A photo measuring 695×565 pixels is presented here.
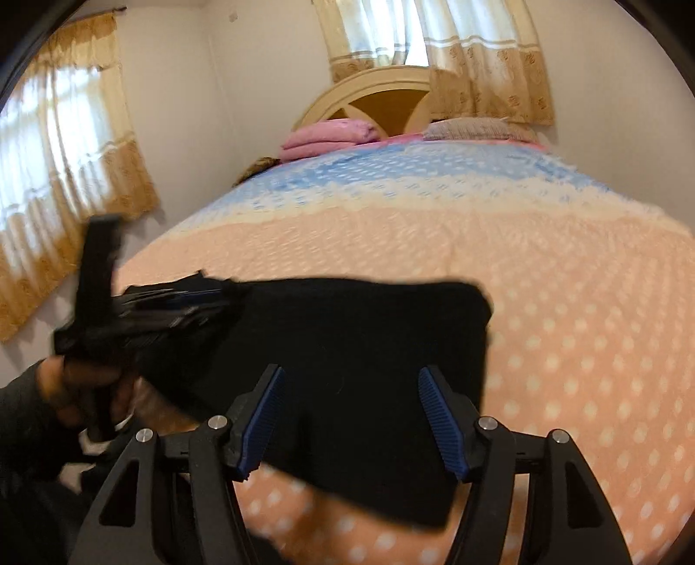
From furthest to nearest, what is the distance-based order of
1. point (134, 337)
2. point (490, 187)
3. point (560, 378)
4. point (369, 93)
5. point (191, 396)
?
1. point (369, 93)
2. point (490, 187)
3. point (191, 396)
4. point (134, 337)
5. point (560, 378)

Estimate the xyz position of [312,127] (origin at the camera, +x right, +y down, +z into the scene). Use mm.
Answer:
(-231, -1062, 1400)

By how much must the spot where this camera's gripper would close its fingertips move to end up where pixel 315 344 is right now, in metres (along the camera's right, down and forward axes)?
(-0.023, -0.008, 0.040)

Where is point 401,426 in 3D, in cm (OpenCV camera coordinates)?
(2.5, 6.2, 12.0)

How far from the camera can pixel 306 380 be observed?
0.506 feet

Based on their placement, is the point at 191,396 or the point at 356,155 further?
the point at 356,155

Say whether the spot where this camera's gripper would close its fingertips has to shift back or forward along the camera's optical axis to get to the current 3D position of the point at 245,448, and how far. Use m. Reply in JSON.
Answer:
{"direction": "back", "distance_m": 0.065}

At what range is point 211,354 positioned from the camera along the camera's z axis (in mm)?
201

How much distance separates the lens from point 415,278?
0.225 meters

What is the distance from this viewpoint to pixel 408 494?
0.310 ft

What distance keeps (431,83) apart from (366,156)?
0.913 metres

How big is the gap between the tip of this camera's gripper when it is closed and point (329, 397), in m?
0.027

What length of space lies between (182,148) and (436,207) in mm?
2104

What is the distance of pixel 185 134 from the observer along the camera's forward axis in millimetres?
1514

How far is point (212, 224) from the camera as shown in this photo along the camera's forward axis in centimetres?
67.4

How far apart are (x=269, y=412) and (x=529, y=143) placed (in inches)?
62.19

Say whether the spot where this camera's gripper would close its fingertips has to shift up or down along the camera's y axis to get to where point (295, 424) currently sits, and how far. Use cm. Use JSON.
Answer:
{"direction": "down", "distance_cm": 3.5}

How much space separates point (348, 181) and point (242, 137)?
2.020 meters

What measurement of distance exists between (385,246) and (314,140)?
56.52 inches

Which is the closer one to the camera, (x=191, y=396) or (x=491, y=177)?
(x=191, y=396)

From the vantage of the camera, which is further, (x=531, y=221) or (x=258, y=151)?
(x=258, y=151)

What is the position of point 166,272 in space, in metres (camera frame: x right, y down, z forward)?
(-0.388, -0.057, 0.467)

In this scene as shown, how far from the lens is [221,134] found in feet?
6.054

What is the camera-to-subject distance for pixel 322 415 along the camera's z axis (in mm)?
138

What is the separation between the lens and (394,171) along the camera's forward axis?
66.3cm

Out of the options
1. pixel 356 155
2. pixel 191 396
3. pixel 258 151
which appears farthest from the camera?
pixel 258 151

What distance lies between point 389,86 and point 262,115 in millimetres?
1109
